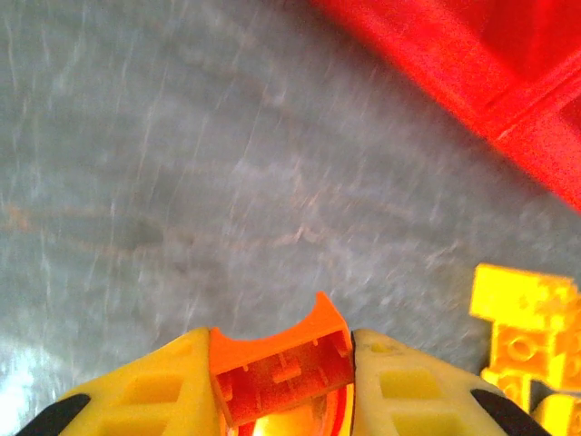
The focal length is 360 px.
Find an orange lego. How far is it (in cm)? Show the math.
Location: (260, 377)
Edges: (212, 383), (350, 336)
Size in the image = sqrt((350 - 212)**2 + (383 - 336)**2) = 146 px
Real size ~ 3.1 cm
Distance from the camera = focal length * real size / size in the image = 360 * 3.1 / 146 = 7.6 cm
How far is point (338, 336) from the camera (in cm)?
8.0
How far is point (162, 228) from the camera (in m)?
0.160
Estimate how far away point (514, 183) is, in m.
0.241
